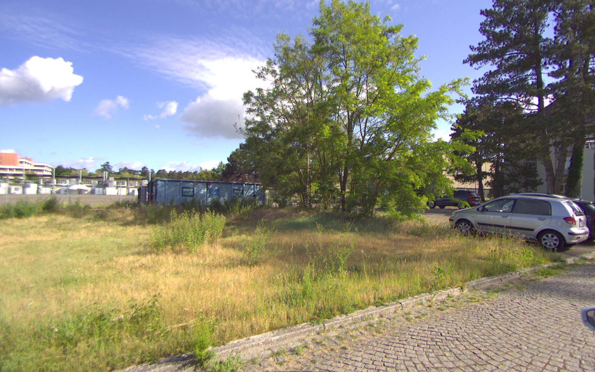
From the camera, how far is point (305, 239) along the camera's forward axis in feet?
28.6

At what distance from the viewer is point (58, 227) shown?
1009 cm

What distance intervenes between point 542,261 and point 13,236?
44.2ft

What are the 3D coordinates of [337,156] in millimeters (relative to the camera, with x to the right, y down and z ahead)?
(1761, -1429, 14267)

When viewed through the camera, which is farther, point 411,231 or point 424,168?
point 424,168

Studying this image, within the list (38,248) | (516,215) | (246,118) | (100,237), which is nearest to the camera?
(38,248)

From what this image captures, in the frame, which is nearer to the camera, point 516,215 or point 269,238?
point 269,238

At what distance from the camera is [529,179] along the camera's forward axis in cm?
4662

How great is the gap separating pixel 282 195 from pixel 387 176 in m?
8.38

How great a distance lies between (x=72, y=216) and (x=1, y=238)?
4.07m

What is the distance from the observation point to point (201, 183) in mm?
17462

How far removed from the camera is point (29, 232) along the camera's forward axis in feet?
30.1

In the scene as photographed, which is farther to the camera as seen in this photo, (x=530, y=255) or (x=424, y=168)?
(x=424, y=168)

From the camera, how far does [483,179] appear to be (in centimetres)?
4768

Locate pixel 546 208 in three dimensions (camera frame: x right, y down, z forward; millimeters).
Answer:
(7225, 577, 8933)

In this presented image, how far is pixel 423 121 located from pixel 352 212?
4300mm

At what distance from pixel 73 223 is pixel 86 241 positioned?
3790 millimetres

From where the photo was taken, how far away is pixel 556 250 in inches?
298

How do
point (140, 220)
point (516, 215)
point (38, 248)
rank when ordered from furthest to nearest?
point (140, 220), point (516, 215), point (38, 248)

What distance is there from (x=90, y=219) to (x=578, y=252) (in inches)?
620

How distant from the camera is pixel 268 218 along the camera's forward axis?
12.2 meters

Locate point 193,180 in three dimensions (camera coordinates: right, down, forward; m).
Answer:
(-5.95, -0.41, 17.15)

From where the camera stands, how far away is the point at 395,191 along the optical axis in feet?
35.4
